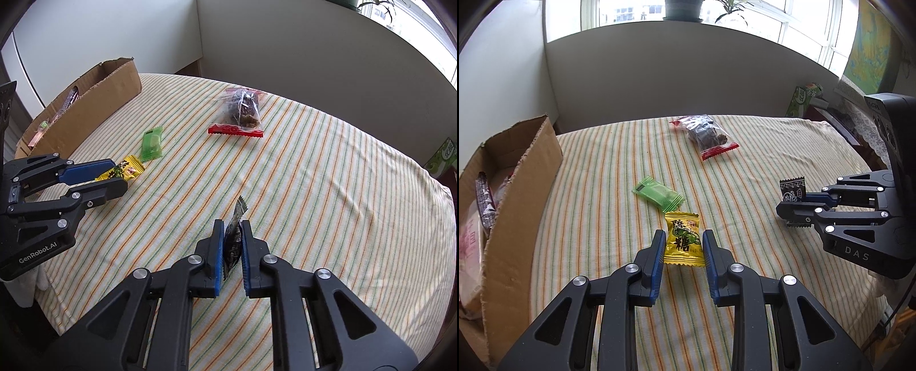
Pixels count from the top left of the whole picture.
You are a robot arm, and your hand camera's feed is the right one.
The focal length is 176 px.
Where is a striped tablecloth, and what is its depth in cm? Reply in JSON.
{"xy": [758, 160], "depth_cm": 21.4}
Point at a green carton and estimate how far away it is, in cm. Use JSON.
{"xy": [803, 99], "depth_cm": 64.8}
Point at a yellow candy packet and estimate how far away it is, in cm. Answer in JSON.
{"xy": [683, 239], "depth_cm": 12.0}
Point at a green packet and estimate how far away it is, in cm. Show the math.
Location: (658, 193)
Edge pixels: (652, 204), (664, 185)
Size in pixels = √((664 − 652)² + (204 − 185)²) = 22 px
Real size ≈ 2.1 cm
Distance from the camera = focal length × real size ÷ size in pixels = 176 × 2.1 ÷ 22 = 16.8 cm
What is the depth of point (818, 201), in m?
0.131
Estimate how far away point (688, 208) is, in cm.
16.1
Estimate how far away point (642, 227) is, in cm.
14.5
